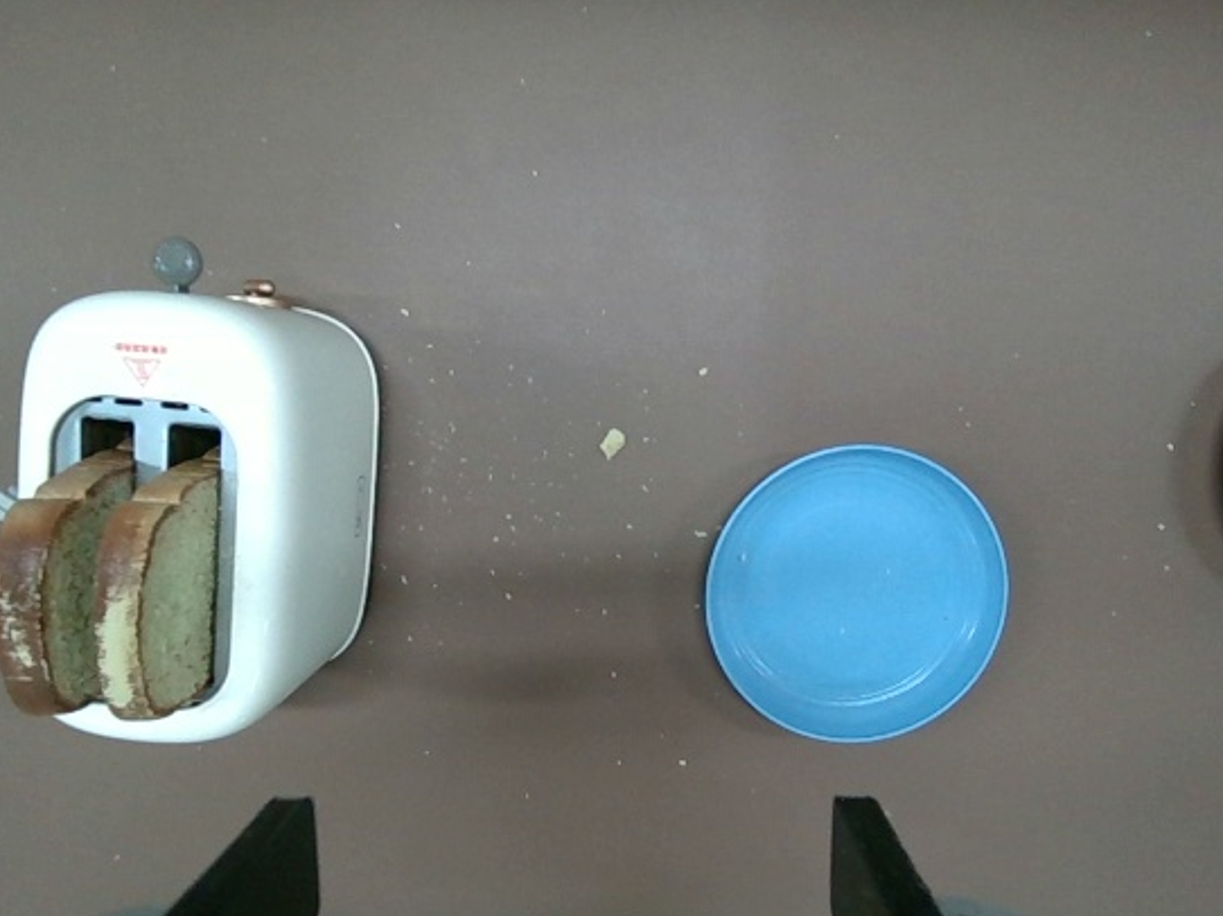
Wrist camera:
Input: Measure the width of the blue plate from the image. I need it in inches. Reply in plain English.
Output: Something like 7.8 inches.
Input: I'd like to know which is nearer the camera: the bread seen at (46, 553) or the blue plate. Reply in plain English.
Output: Closer: the bread
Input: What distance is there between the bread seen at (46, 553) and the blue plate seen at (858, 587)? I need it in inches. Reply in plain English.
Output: ~17.9 inches
